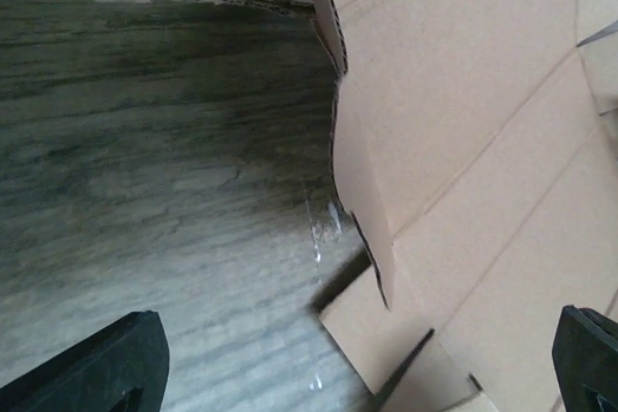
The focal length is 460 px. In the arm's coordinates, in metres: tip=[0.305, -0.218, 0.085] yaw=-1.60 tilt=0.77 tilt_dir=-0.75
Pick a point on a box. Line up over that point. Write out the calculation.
Box: at (516, 150)
Spot straight below the gripper: (239, 292)
Gap right in the picture ~ 0.148 m
Gap up in the picture ~ 0.060 m
Picture right, in the arm's axes = (cos(yaw), sin(yaw)) = (cos(-1.60), sin(-1.60)) = (-0.029, -1.000)
Picture up, in the arm's axes = (-sin(yaw), cos(yaw)) = (1.000, -0.029)
Move = gap right * picture right + gap up * picture up = 0.148 * (-0.029, -1.000) + 0.060 * (1.000, -0.029) = (0.056, -0.150) m
Goal = tip + move = (0.305, -0.218) + (0.056, -0.150) = (0.361, -0.368) m
Distance to move = sqrt(0.056**2 + (-0.150)**2) = 0.160 m
Already lined up (within 0.02 m)? 0.160 >= 0.02, so no
